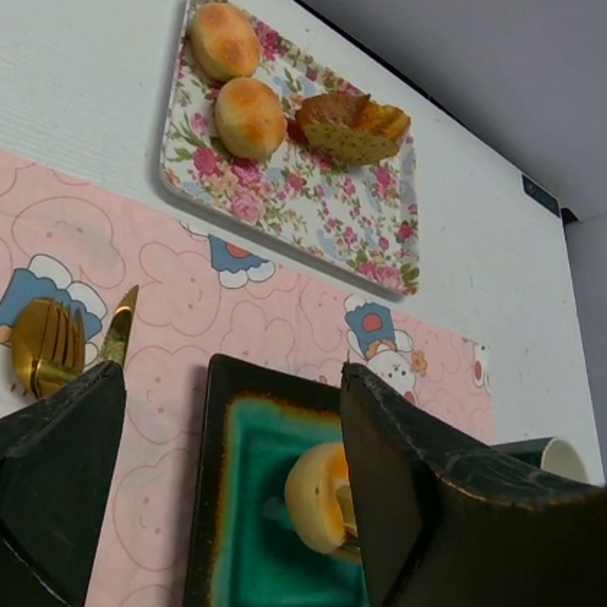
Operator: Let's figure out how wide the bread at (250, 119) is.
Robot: Just about 2.3 inches.
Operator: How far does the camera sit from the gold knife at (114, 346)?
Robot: The gold knife at (114, 346) sits about 14.4 inches away.
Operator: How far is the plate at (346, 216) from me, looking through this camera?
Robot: Around 21.4 inches.
